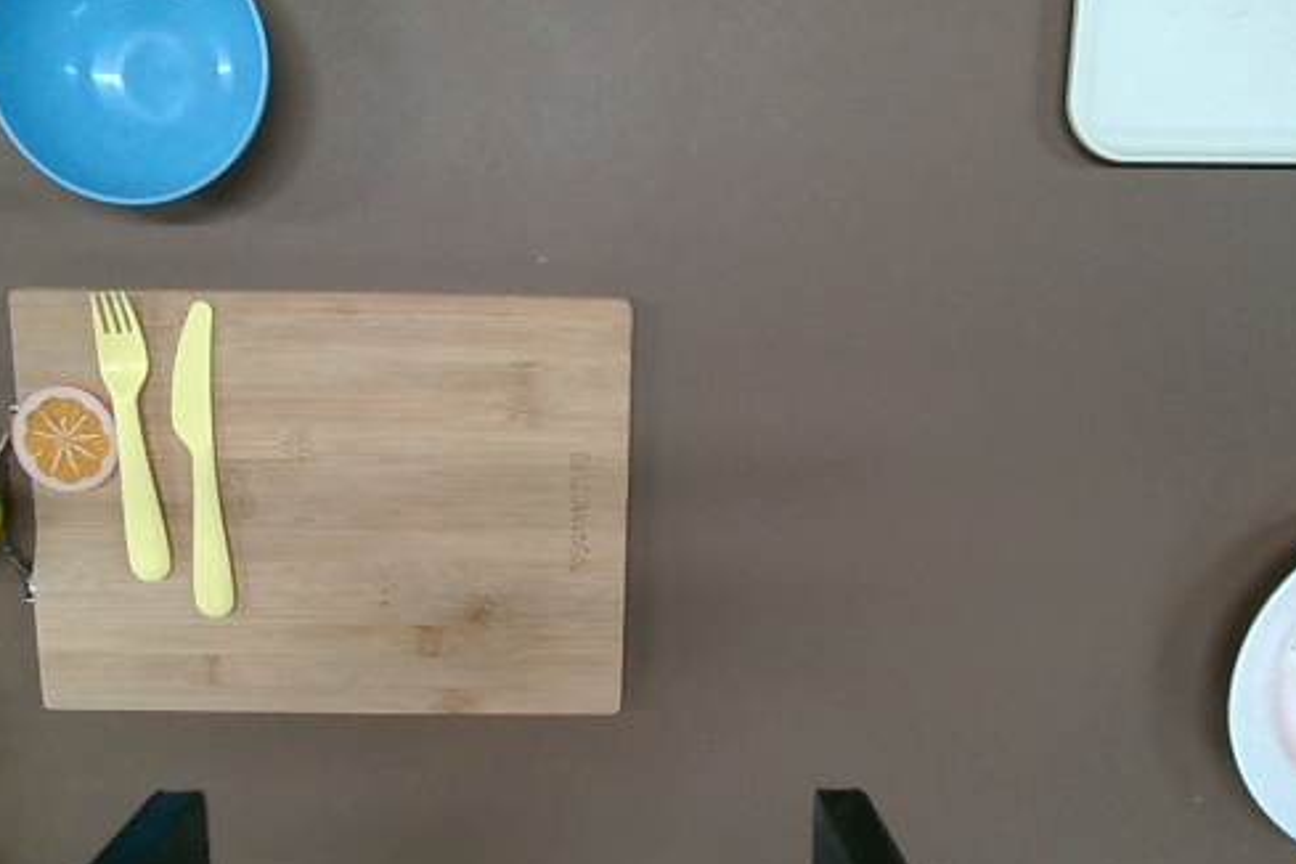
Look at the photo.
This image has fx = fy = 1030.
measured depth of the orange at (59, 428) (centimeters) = 54.9
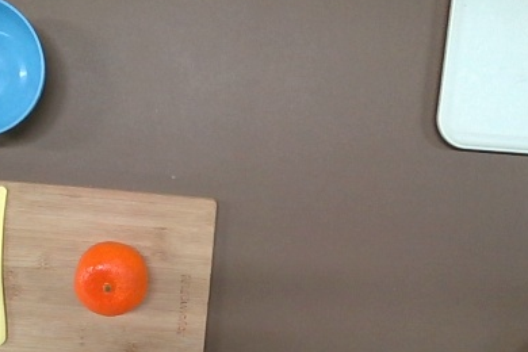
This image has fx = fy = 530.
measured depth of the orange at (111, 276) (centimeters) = 51.2
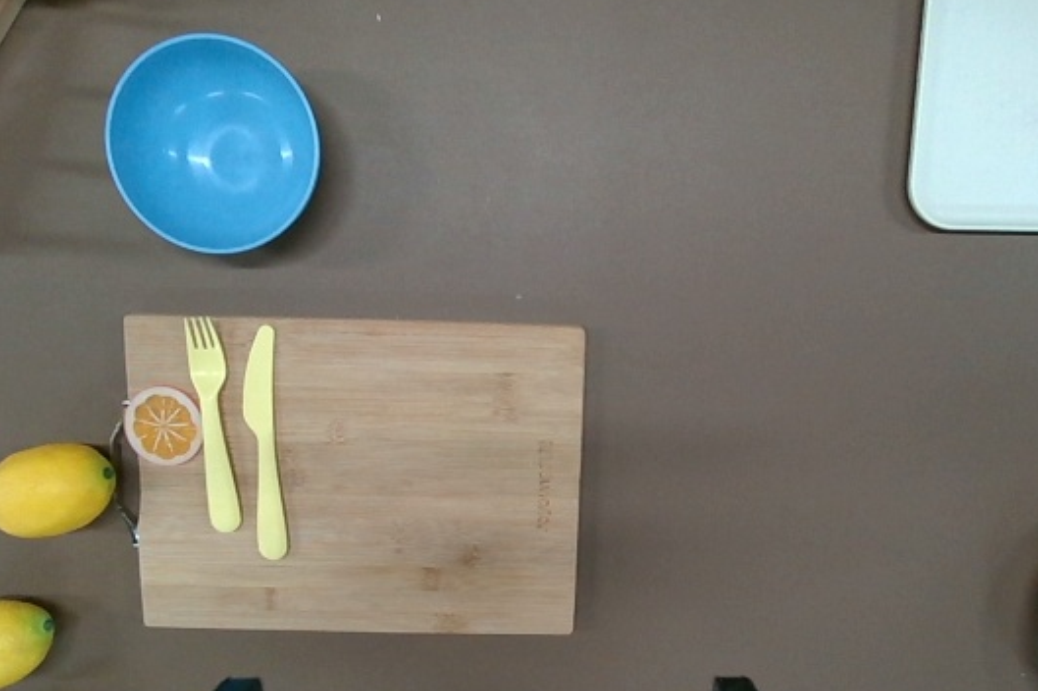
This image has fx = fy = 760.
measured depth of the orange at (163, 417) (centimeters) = 54.8
